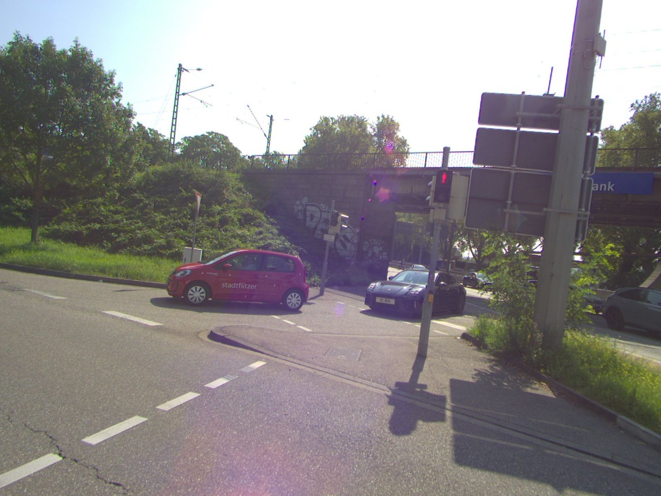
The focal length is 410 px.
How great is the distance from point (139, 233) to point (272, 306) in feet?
34.1

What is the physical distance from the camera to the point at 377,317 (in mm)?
11522

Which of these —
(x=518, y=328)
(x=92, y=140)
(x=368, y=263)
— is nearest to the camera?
(x=518, y=328)

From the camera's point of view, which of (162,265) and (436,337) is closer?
(436,337)

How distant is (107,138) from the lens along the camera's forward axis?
58.1 feet

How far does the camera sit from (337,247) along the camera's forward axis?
81.8 feet

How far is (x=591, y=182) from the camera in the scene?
7.47 metres

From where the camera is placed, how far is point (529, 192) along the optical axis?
7.68 m

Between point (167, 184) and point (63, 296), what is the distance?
1746 centimetres

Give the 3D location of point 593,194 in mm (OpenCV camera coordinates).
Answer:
(4921, -970, 7477)

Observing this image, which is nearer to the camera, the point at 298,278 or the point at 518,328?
the point at 518,328

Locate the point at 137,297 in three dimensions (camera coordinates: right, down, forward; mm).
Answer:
(-4693, 1167, 10119)

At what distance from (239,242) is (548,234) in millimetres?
14548

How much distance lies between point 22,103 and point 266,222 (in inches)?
443

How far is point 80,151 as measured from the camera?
17.8m

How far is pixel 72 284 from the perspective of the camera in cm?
1119

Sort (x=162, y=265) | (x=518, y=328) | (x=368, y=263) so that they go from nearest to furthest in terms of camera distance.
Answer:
1. (x=518, y=328)
2. (x=162, y=265)
3. (x=368, y=263)

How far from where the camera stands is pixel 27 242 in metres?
18.3

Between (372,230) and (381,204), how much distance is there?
4.96ft

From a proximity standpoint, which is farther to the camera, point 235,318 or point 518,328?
point 235,318

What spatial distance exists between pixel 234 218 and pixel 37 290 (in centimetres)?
1262

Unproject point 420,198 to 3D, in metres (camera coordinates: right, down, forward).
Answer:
(5.94, -3.15, 26.73)

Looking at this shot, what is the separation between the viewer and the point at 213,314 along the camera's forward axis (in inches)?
355
